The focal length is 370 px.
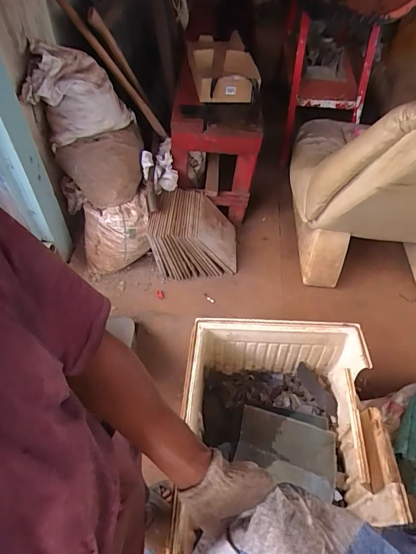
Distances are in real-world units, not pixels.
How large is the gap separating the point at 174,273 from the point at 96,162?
22.57 inches

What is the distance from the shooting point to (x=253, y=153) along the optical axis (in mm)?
1687

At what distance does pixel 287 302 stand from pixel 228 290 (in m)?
0.277

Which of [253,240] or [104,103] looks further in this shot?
[253,240]

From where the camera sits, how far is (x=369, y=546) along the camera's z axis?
0.552m

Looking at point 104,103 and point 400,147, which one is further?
point 104,103

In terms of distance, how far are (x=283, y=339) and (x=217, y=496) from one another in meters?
0.785

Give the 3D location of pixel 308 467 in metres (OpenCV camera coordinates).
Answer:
(0.299, 0.569, 1.115)

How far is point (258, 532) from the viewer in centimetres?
41.0

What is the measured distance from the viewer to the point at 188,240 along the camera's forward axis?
5.308 ft

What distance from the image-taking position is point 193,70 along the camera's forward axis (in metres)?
1.768

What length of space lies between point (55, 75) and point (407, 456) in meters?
1.662

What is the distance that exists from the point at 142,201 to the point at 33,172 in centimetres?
42.1

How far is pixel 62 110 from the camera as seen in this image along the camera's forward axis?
4.558ft

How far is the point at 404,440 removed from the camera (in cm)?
112.7

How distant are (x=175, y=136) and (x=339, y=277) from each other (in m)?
0.965

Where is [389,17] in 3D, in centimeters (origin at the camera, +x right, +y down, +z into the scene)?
(76.9, -110.2, 158.7)

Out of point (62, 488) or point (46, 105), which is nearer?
point (62, 488)

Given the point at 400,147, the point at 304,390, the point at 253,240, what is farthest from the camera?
the point at 253,240

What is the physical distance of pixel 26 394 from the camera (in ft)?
0.876

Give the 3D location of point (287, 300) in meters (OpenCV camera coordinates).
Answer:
(0.361, 0.107, 1.702)

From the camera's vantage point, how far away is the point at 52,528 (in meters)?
0.290

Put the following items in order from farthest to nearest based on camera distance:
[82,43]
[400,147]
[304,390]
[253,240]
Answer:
[253,240] → [82,43] → [304,390] → [400,147]
